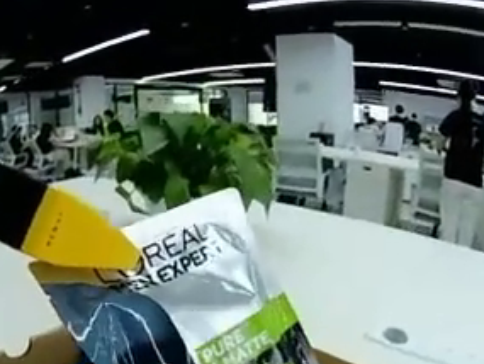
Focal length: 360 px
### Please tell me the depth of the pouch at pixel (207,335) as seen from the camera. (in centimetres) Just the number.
13.6

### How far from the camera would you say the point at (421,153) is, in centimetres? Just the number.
279.8

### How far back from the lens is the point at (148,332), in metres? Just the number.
0.122

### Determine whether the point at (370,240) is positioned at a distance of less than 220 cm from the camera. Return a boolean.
true

